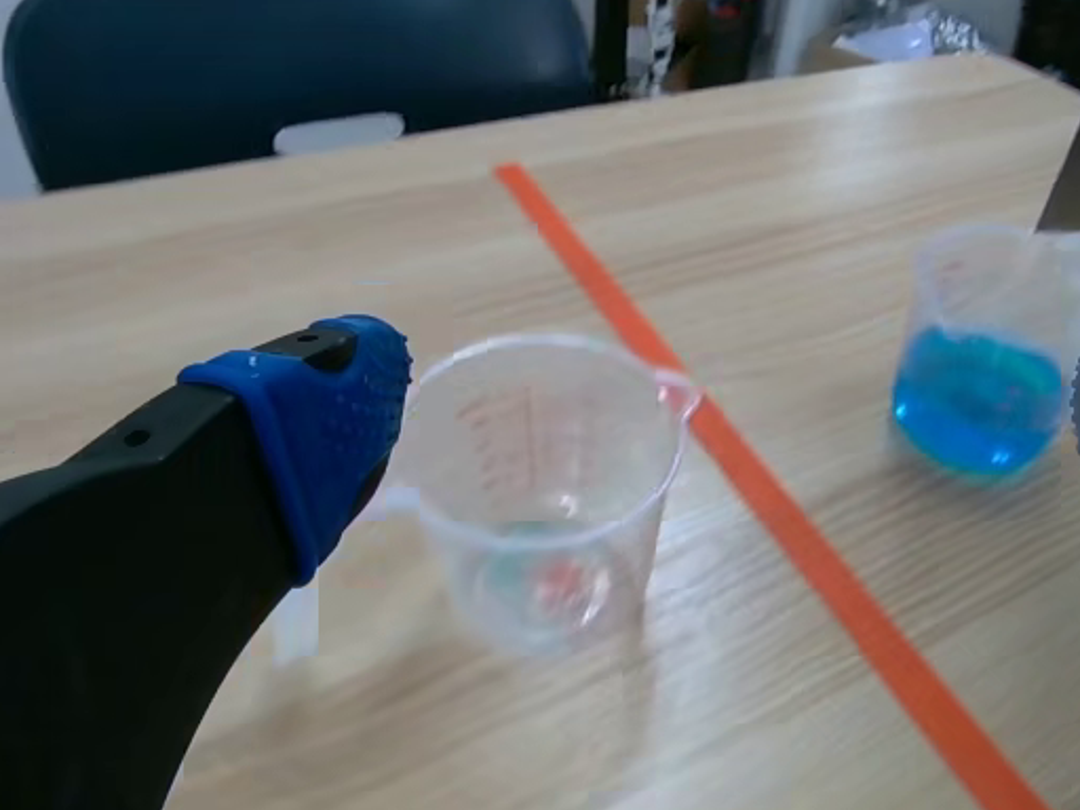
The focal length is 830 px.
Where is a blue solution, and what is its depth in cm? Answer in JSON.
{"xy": [977, 395], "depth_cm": 35.7}
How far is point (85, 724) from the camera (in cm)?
6.5
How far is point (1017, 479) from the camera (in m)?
0.381
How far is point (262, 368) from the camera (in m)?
0.087
